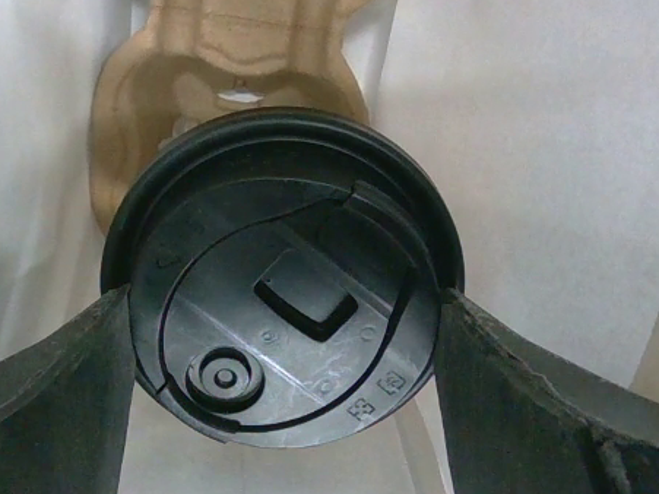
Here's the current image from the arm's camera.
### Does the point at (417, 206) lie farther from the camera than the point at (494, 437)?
yes

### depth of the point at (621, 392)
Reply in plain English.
The point at (621, 392) sits about 90 mm away.

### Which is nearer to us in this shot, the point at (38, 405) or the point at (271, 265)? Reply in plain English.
The point at (38, 405).

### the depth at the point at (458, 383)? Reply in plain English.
I'd estimate 122 mm.

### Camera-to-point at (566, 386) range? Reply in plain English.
The point at (566, 386) sits about 90 mm away.

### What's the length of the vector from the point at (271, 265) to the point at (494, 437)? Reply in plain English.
Around 58 mm, point to point.

